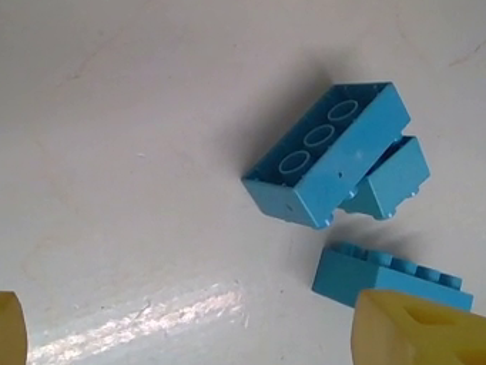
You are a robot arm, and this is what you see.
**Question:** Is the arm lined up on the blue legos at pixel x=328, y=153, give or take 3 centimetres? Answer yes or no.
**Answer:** no

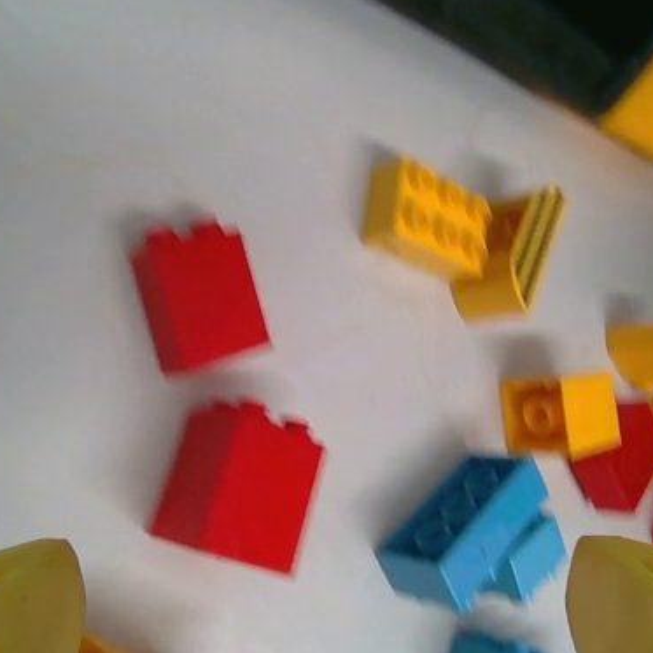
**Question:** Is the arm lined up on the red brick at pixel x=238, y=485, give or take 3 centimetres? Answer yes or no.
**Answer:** no

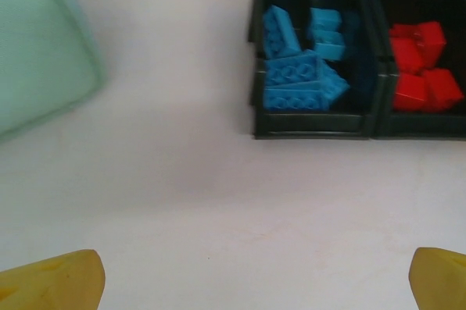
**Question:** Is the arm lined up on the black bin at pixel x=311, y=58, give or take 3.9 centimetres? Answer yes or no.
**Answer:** no

